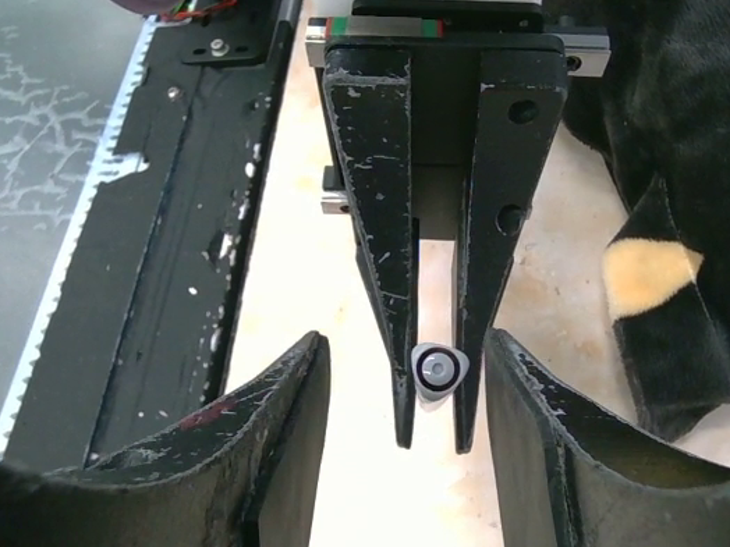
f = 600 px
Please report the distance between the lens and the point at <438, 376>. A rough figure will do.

The depth of the point at <438, 376> is 0.18 m.

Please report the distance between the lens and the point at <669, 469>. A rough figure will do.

The depth of the point at <669, 469> is 0.07 m.

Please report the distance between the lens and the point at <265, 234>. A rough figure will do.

The depth of the point at <265, 234> is 0.40 m.

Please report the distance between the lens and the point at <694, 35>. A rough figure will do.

The depth of the point at <694, 35> is 0.24 m.

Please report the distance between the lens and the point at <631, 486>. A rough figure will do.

The depth of the point at <631, 486> is 0.06 m.

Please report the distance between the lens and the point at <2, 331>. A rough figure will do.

The depth of the point at <2, 331> is 0.41 m.

